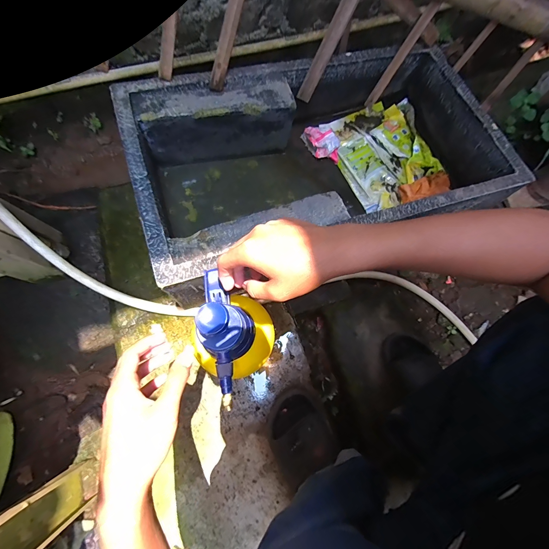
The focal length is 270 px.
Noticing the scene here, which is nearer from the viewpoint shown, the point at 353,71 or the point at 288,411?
the point at 288,411

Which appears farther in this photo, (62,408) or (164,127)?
(62,408)

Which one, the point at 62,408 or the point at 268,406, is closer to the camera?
the point at 268,406

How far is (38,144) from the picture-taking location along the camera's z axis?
2.699ft

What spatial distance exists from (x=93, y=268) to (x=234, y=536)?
62.8cm

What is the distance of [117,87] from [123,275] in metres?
0.376

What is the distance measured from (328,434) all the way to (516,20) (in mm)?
1024

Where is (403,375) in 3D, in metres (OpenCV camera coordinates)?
(0.265, 0.208, 0.551)

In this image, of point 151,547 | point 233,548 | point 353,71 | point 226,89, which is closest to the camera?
point 151,547

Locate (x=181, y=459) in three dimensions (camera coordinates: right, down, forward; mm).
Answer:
(-176, 350, 513)

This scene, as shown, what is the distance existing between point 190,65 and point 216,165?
0.338 meters

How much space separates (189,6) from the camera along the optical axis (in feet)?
2.166

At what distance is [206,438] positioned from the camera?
20.89 inches

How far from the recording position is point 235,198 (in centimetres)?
64.4

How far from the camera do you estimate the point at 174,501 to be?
1.644ft

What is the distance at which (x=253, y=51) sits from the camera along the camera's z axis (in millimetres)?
777

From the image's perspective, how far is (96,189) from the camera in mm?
759

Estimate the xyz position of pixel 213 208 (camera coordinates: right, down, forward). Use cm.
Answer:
(-14.1, -15.3, 62.9)

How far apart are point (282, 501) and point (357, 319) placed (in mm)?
384

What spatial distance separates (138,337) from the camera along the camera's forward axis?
22.67 inches

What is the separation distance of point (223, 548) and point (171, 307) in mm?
447

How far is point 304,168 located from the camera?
2.298 feet

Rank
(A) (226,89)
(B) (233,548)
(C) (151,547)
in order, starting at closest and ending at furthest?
(C) (151,547) → (B) (233,548) → (A) (226,89)
